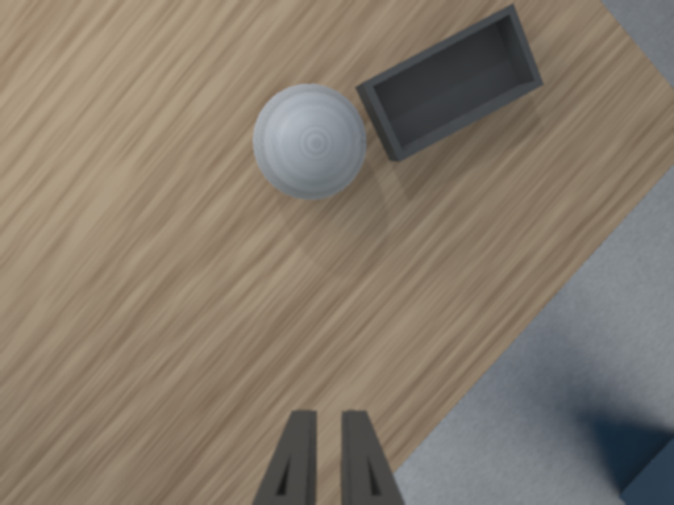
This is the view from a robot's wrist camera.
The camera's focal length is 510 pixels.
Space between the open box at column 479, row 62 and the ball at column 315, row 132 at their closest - 0.014 m
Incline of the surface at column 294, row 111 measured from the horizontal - 37°
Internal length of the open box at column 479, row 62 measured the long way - 0.104 m
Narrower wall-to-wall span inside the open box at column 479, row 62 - 0.048 m
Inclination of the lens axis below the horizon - 76°
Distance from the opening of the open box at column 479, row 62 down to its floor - 0.022 m
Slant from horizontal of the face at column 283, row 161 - 37°
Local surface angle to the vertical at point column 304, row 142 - 80°
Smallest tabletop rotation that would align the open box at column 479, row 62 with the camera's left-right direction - 27°
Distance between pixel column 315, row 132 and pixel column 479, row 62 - 0.151 m
